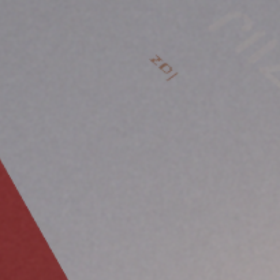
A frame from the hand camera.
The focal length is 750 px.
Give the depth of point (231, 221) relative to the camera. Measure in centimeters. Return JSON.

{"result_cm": 26.1}

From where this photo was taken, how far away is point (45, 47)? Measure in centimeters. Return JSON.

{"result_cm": 28.4}

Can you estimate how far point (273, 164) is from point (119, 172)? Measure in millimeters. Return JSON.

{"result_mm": 59}

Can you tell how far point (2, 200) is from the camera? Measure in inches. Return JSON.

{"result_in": 8.2}

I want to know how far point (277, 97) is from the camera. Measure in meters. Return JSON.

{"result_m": 0.302}

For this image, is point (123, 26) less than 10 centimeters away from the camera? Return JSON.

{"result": false}

